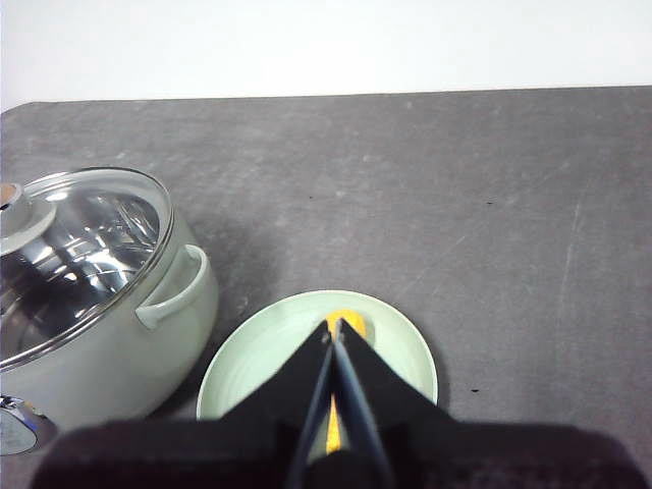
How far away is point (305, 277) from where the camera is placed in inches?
19.68

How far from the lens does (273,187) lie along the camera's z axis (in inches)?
24.82

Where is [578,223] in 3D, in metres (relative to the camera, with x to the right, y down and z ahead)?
(0.259, -0.021, 0.491)

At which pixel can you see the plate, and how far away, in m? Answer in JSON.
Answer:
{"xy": [402, 341], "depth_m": 0.408}

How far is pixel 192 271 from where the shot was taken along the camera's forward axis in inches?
15.30

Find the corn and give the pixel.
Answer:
[351, 324]

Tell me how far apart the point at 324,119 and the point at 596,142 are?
391mm

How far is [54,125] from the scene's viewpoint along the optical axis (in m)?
0.895

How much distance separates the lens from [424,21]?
0.690 metres

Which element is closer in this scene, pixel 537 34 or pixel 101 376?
pixel 101 376

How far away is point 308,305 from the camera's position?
44.8 cm

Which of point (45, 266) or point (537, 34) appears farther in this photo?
point (537, 34)

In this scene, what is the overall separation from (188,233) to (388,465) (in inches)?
14.48

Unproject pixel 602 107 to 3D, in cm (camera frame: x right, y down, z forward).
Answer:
(37.3, -18.9, 64.1)

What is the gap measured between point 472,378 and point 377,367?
318mm

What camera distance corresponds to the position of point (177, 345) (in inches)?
14.99

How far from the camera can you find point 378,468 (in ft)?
0.246

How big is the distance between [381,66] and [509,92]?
0.676ft

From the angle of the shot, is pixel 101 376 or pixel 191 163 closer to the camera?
pixel 101 376
